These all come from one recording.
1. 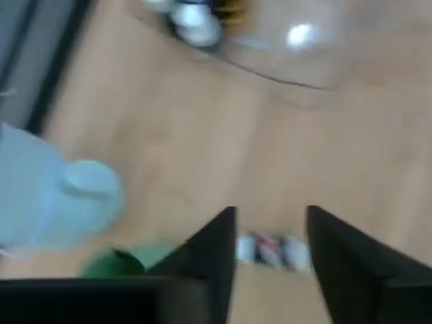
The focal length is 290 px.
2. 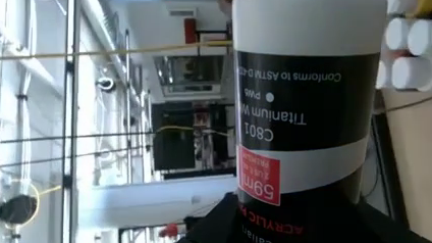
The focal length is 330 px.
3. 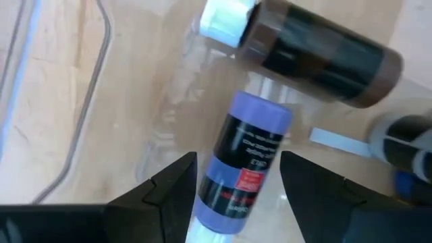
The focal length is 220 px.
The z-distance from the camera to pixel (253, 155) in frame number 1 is 38 centimetres.
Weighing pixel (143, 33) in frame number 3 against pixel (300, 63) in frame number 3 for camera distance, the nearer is pixel (300, 63) in frame number 3.
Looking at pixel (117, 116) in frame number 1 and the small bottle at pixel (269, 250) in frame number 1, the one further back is pixel (117, 116) in frame number 1.
